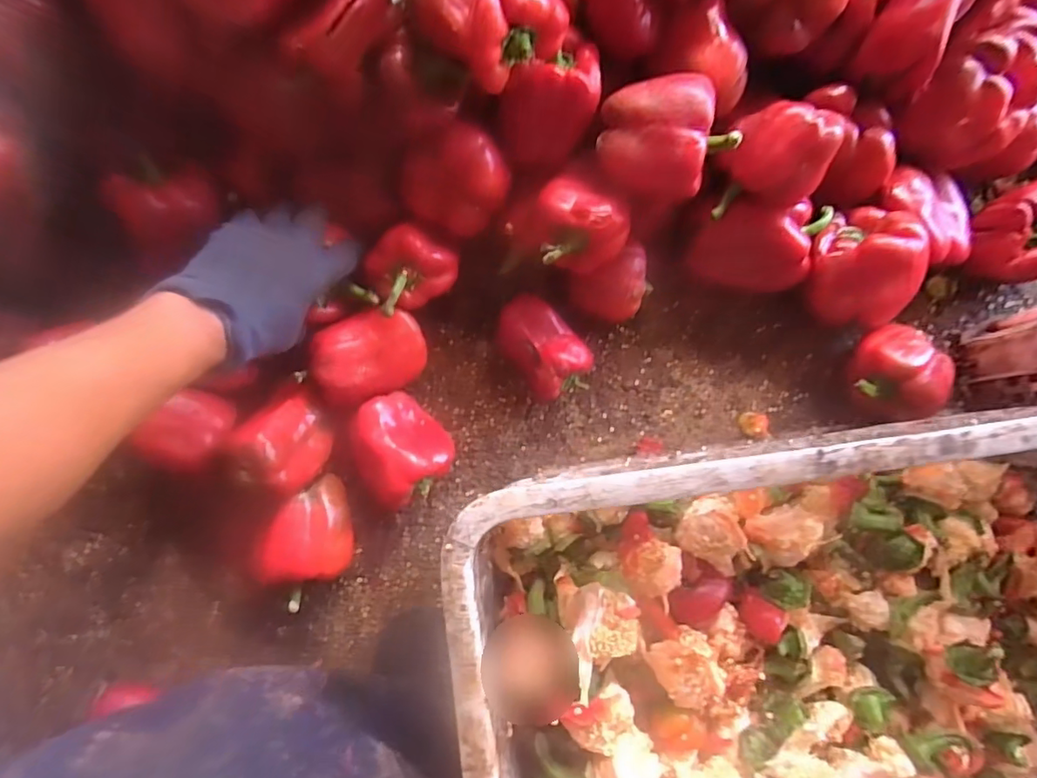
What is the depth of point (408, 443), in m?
0.522
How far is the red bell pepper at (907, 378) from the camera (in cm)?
53.8
